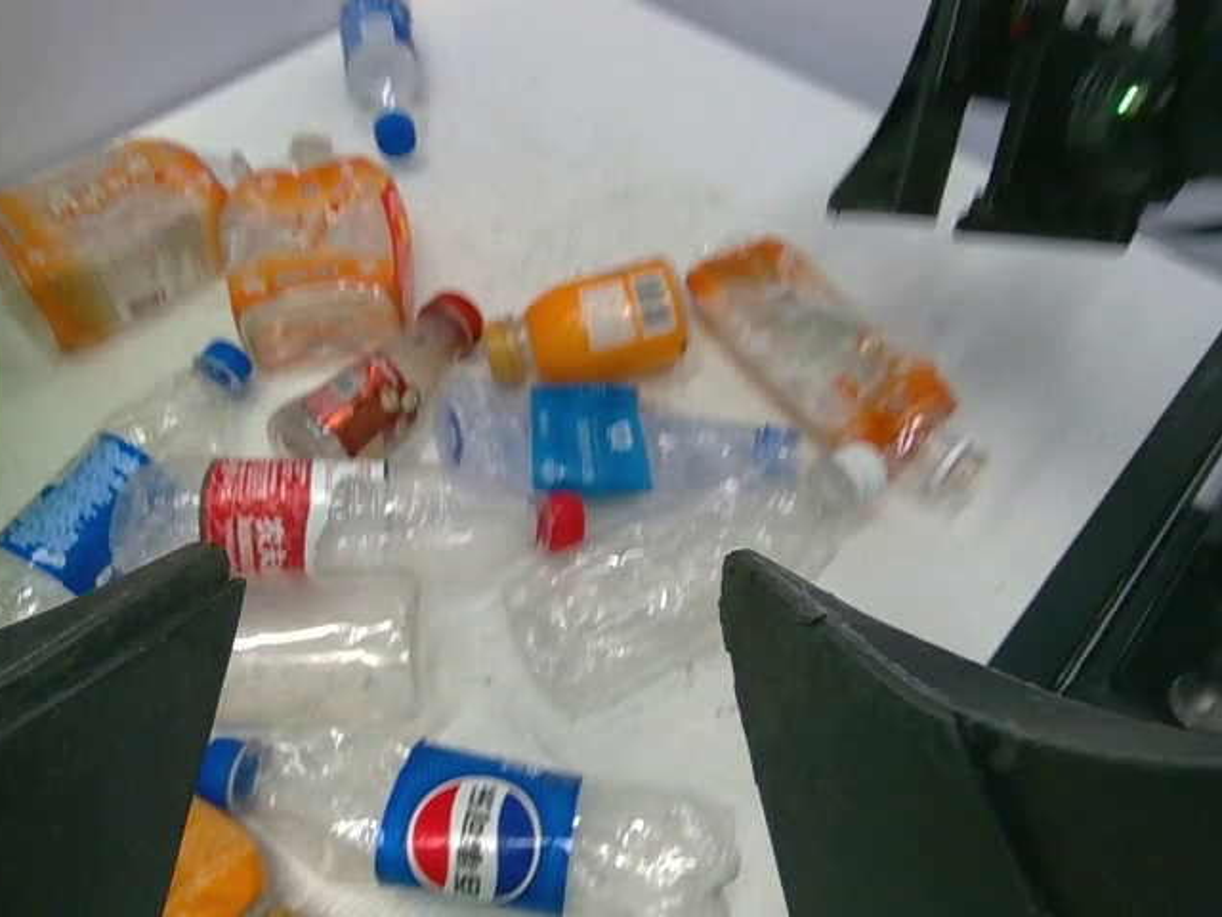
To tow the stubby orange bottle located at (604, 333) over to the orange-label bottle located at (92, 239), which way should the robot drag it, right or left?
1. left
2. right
1

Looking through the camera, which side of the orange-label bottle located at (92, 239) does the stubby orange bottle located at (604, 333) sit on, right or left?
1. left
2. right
2

